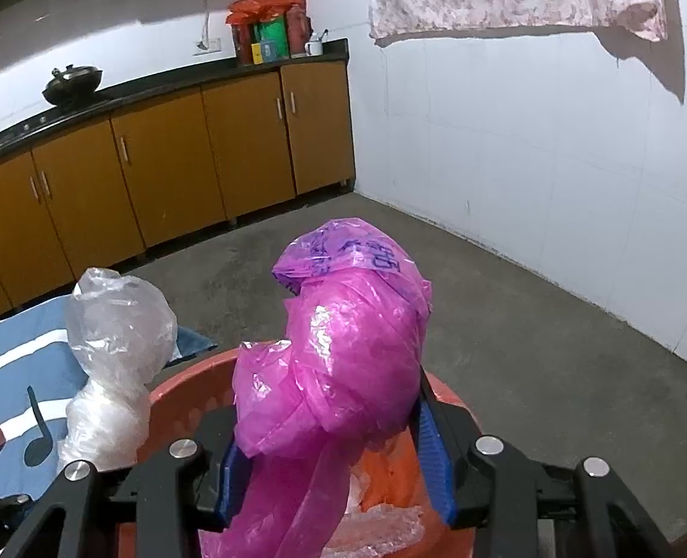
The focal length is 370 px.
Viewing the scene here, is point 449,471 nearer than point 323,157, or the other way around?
point 449,471

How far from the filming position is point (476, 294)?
1.167 metres

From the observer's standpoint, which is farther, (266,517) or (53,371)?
(53,371)

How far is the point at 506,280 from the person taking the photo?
1.222 metres

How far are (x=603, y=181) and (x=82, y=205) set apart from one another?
1922 mm

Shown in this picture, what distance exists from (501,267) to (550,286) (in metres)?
0.204

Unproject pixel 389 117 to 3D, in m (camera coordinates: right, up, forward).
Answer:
(0.213, 0.745, 1.591)

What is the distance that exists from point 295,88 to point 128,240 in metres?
1.048

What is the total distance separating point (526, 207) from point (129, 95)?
5.243 ft

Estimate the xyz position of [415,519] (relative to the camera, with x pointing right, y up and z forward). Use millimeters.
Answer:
(52, -173, 223)

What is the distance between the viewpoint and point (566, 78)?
0.833 m

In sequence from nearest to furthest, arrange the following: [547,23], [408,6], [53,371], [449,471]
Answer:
1. [449,471]
2. [53,371]
3. [547,23]
4. [408,6]

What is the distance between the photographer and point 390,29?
1.302 metres

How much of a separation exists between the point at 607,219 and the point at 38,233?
2134mm

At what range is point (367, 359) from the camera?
83mm

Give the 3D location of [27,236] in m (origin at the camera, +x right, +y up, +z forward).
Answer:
(-1.360, 0.190, 1.160)

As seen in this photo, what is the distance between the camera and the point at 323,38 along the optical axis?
1.717 meters

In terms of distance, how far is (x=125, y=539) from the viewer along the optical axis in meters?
0.174

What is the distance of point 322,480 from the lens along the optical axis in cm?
9.0

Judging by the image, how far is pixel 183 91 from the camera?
1328mm

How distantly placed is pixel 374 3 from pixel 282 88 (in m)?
0.588

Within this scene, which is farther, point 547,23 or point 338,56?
point 338,56

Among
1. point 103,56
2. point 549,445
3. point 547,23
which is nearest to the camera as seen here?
point 549,445
